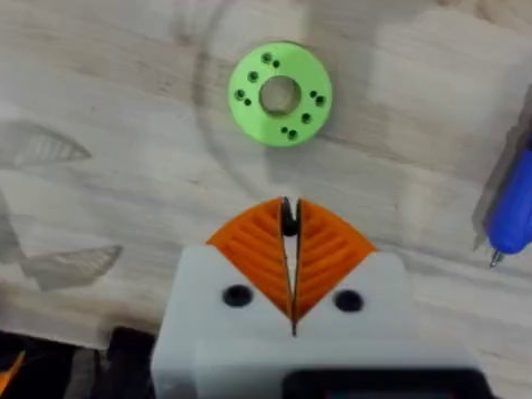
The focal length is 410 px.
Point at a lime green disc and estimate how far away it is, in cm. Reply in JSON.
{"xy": [280, 94], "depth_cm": 36.1}
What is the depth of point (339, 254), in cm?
16.6
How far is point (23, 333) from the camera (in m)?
0.464
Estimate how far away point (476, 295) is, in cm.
45.8
